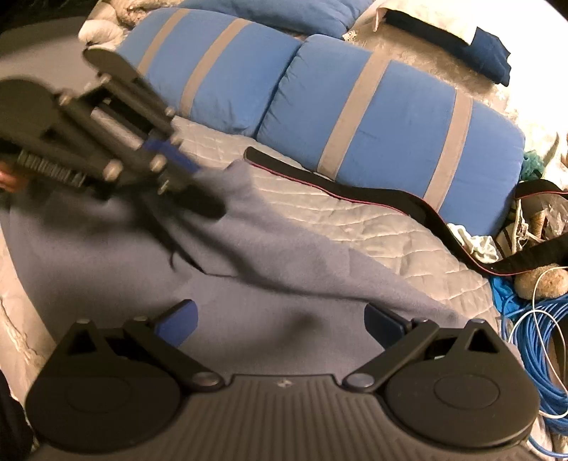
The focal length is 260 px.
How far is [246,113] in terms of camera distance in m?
0.55

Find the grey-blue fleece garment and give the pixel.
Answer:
(269, 270)

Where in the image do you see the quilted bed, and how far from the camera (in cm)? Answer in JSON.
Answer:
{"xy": [391, 234], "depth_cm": 37.9}

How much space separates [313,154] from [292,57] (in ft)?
0.91

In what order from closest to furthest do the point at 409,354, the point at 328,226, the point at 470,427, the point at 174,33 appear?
the point at 470,427 → the point at 409,354 → the point at 328,226 → the point at 174,33

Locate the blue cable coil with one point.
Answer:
(533, 337)

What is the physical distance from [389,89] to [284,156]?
0.27 meters

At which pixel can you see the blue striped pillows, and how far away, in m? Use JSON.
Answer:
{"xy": [373, 117], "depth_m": 0.460}

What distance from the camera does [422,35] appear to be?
1.443 feet

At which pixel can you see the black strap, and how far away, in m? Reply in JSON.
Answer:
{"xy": [355, 192], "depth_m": 0.462}

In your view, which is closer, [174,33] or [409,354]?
[409,354]

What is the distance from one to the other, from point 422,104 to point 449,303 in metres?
0.39

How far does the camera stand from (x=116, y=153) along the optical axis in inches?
3.45

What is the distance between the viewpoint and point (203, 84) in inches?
21.16

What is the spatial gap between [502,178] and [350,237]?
389 mm

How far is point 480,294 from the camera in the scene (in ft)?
1.11

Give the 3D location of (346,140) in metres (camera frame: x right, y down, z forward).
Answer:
(0.128, -0.199, 0.486)

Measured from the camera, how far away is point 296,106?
1.664 ft

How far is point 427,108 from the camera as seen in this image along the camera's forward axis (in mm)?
426

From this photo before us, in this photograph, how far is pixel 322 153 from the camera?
1.671ft

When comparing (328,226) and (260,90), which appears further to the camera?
(260,90)

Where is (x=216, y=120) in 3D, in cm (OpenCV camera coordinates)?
(-15.4, -28.1, 55.8)
